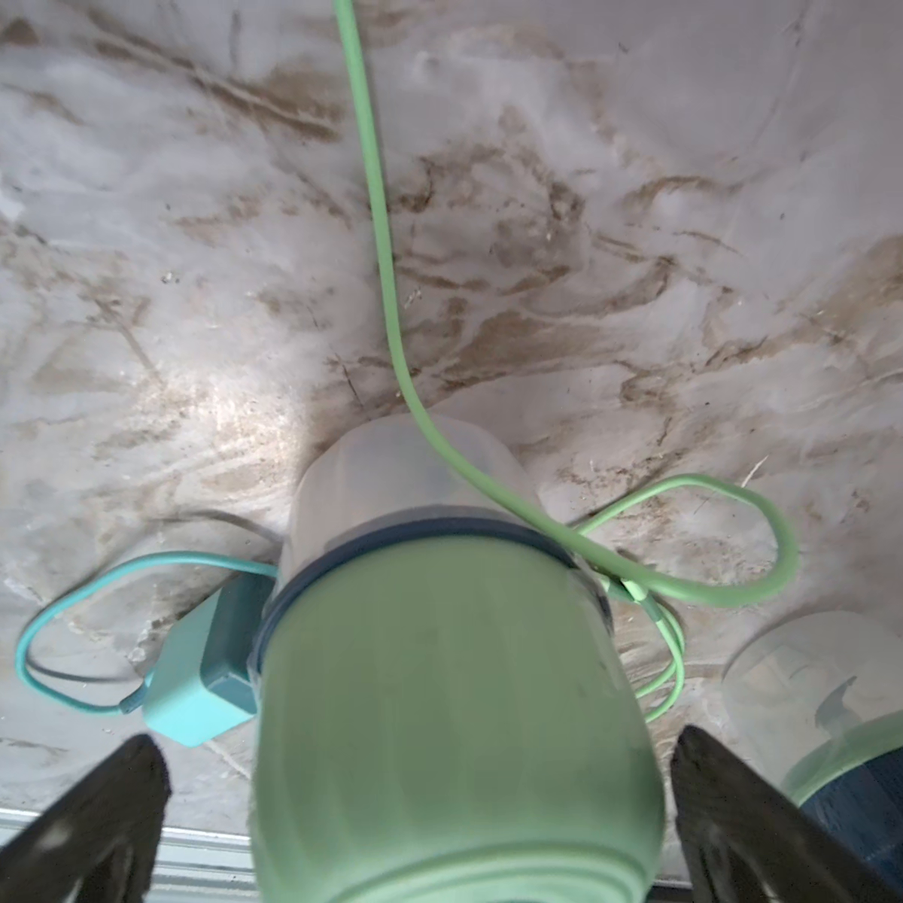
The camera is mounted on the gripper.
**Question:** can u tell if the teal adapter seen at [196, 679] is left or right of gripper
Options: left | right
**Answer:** left

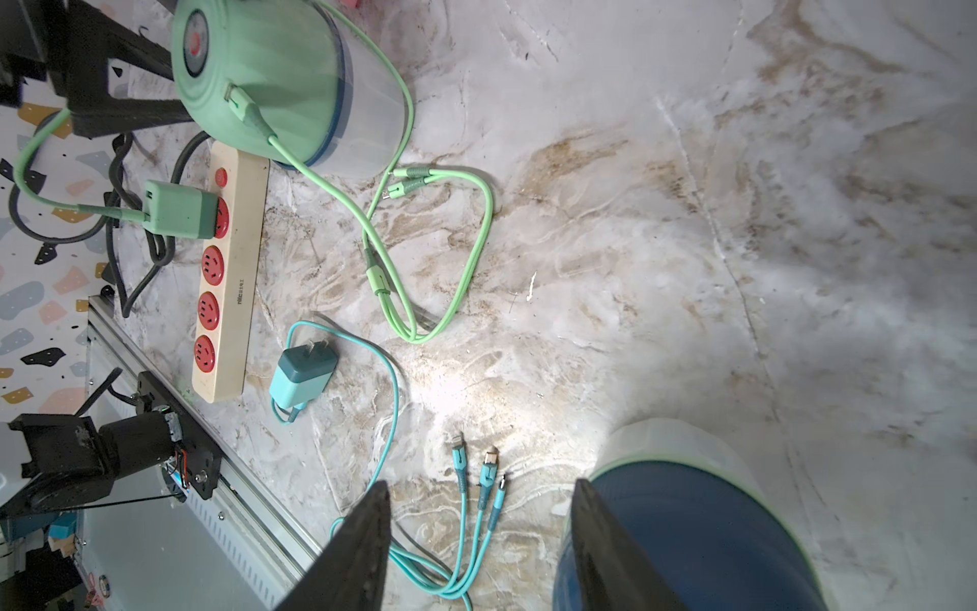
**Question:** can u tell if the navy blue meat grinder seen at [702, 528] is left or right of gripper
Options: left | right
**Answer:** right

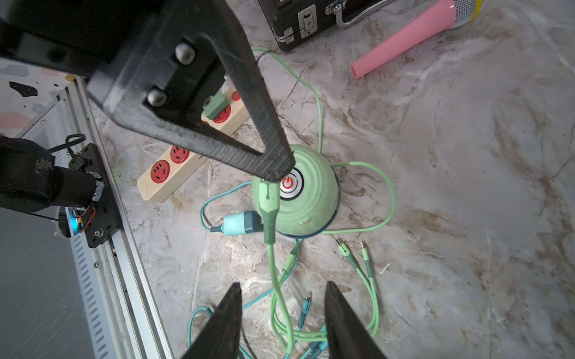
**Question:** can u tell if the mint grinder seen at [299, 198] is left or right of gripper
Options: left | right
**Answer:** right

